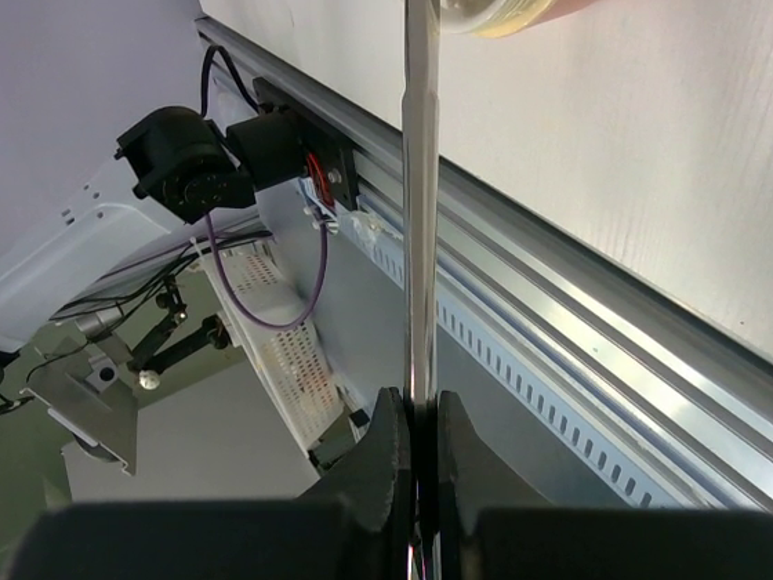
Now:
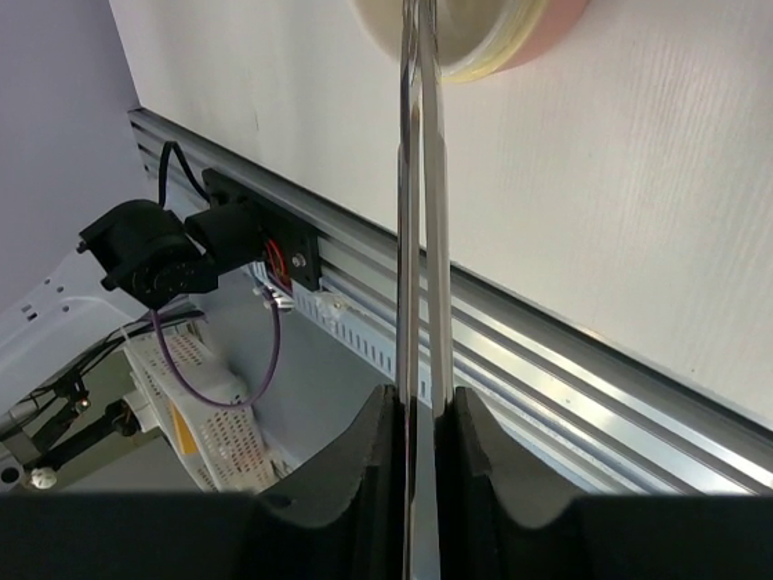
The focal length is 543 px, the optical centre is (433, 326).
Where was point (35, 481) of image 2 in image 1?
[142, 381]
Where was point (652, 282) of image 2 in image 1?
[697, 203]
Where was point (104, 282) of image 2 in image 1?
[135, 190]
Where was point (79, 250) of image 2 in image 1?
[116, 157]
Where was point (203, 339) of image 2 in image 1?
[275, 260]
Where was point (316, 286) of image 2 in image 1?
[354, 205]
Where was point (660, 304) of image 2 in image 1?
[706, 233]
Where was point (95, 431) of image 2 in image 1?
[192, 342]
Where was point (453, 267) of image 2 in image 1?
[479, 184]
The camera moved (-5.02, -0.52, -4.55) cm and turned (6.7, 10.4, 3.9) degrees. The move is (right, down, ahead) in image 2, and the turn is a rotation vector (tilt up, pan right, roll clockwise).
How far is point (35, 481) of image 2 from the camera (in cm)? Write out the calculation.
In image 1: (142, 381)
Lens distortion: small
With the camera's turn undone = (142, 381) rotated by (-6.7, -10.4, -3.9) degrees = (-2, 484)
Disparity in x = -2 - 35 = -37 px
Pixels from centre = -2 - 433 = -435 px
Depth = (focal length * move right - pixels from centre * move ahead) / disparity = (543 * (-5.02) - (-435) * (-4.55)) / (-37) = (-2725.86 - 1979.25) / (-37) = -4705.11 / (-37) = 127.2 cm
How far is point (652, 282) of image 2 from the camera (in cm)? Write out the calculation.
In image 1: (697, 203)
Lens distortion: small
With the camera's turn undone = (697, 203) rotated by (-6.7, -10.4, -3.9) degrees = (574, 261)
Disparity in x = 574 - 652 = -78 px
Pixels from centre = 574 - 433 = 141 px
Depth = (focal length * move right - pixels from centre * move ahead) / disparity = (543 * (-5.02) - 141 * (-4.55)) / (-78) = (-2725.86 - (-641.55)) / (-78) = -2084.31 / (-78) = 26.7 cm
